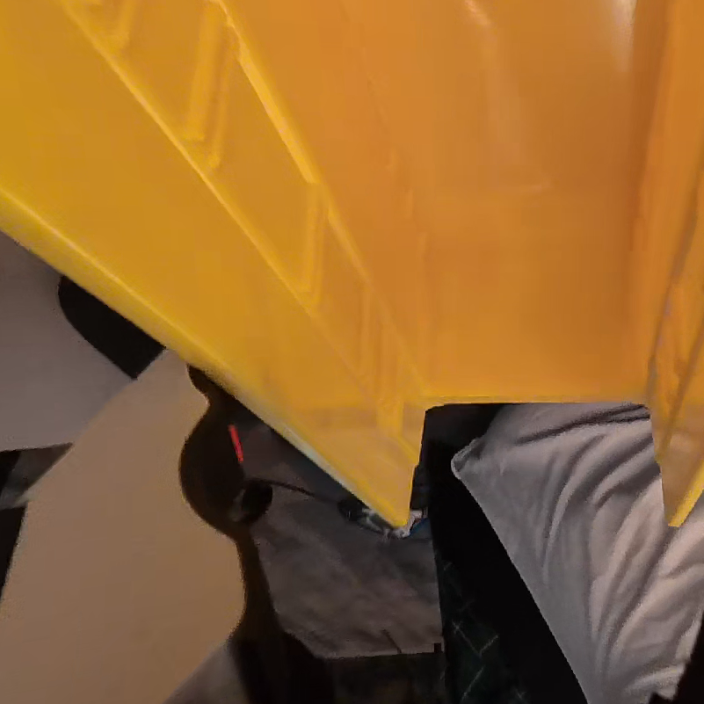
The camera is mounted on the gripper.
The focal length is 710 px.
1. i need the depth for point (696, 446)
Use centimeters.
14.4 cm
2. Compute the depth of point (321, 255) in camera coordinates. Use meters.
0.164 m
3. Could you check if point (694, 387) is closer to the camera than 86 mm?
no
